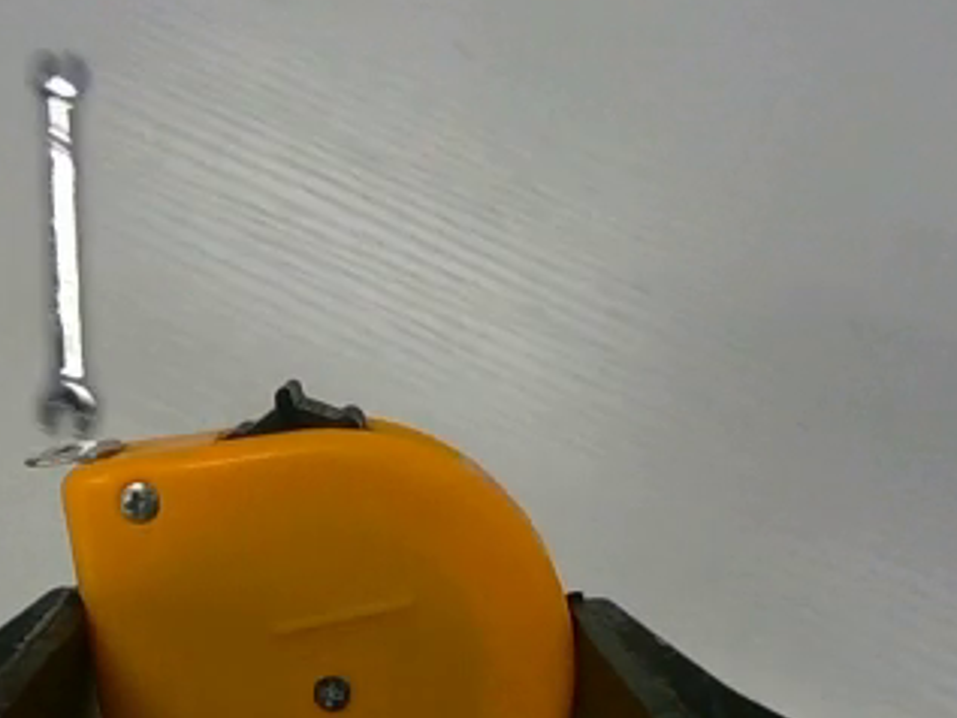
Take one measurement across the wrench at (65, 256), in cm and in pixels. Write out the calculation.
Real size ~ 10.3 cm
Opposite edges: (62, 52), (69, 429)
Size in pixels = sqrt((69 - 62)**2 + (429 - 52)**2) = 377 px
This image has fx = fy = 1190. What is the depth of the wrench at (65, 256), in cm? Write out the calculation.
Depth = focal length * real size / size in pixels = 1190 * 10.3 / 377 = 32.5 cm
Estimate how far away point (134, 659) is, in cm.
13.4
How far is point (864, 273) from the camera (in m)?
0.27
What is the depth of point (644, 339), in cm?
27.7
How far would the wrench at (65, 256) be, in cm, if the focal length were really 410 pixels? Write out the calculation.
Depth = focal length * real size / size in pixels = 410 * 10.3 / 377 = 11.2 cm
